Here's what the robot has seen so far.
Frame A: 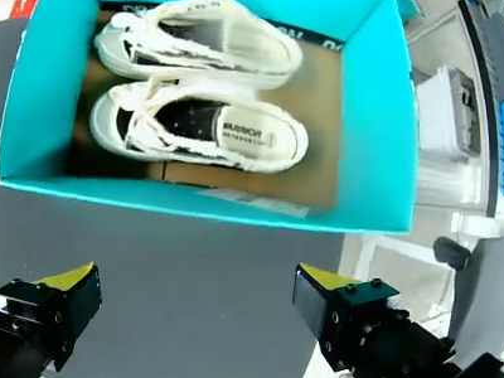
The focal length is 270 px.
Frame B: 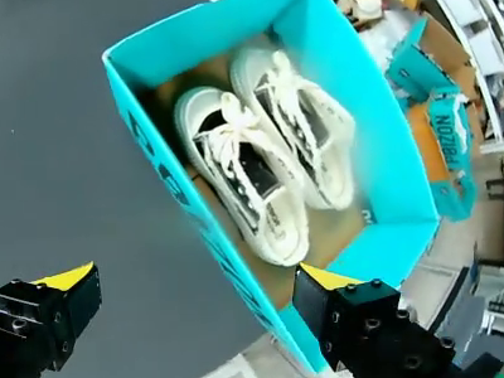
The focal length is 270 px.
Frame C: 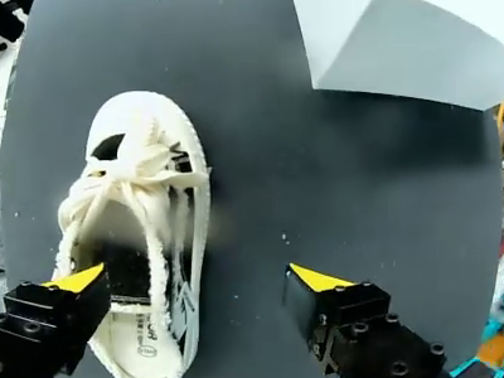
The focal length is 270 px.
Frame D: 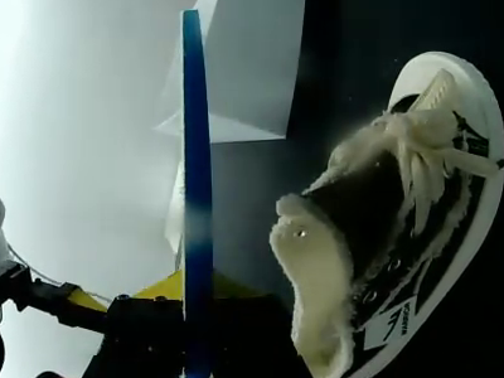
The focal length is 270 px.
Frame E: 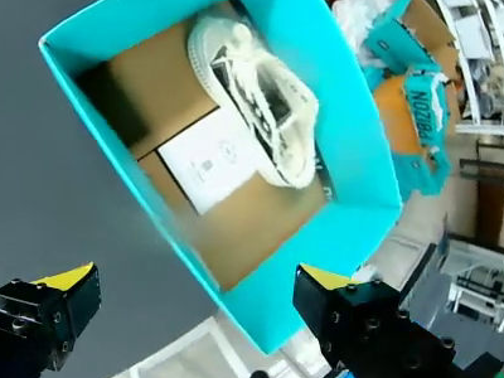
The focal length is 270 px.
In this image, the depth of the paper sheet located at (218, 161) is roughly 37cm.
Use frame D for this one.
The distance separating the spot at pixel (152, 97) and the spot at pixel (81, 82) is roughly 44cm.
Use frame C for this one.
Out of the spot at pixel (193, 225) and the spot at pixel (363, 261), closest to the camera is the spot at pixel (193, 225).
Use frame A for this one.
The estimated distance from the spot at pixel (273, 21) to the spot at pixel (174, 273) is 38cm.
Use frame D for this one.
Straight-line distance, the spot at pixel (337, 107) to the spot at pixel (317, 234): 22cm.
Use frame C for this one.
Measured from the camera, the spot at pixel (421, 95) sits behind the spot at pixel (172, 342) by 9cm.
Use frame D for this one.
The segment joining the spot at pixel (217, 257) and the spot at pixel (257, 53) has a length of 35cm.
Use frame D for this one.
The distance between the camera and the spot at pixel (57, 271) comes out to 126cm.
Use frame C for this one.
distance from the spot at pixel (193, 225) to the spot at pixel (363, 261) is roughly 17cm
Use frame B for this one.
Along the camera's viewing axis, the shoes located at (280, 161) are 31cm out.
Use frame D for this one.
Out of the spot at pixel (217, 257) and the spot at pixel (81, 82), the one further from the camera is the spot at pixel (81, 82).
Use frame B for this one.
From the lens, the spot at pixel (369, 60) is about 29cm away.
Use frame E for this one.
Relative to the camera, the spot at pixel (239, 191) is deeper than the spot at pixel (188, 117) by 5cm.
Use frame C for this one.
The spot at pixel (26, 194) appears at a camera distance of 21cm.
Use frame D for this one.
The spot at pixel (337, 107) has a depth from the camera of 28cm.
